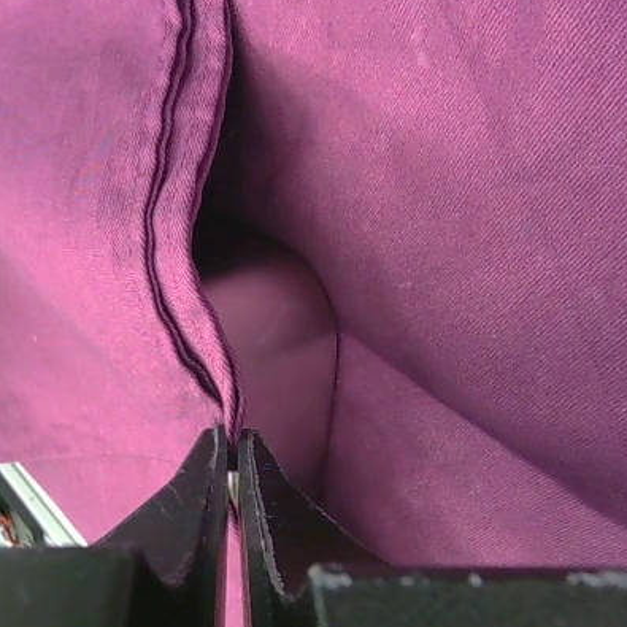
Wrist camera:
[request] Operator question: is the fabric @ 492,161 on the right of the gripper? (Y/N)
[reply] Y.
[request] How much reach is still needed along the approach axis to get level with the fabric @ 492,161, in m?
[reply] Around 0.03 meters to go.
